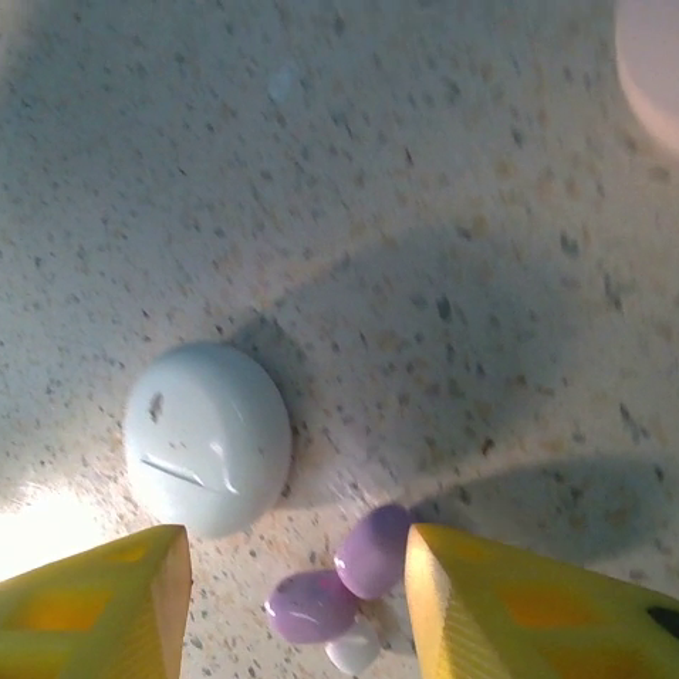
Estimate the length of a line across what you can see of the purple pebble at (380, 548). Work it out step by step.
True span ≈ 2.0 cm
Edges: (351, 590), (406, 511)
Span in the image = √((406 - 351)² + (590 - 511)²) = 96 px
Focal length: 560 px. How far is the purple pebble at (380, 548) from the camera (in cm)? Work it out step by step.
Distance from the camera = focal length · true span / span in the image = 560 · 2.0 / 96 = 11.7 cm
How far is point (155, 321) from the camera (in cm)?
16.9
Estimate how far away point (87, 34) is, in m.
0.187
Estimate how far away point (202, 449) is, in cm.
12.9
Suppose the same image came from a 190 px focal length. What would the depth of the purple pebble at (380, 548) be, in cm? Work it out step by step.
Distance from the camera = focal length · true span / span in the image = 190 · 2.0 / 96 = 4.0 cm
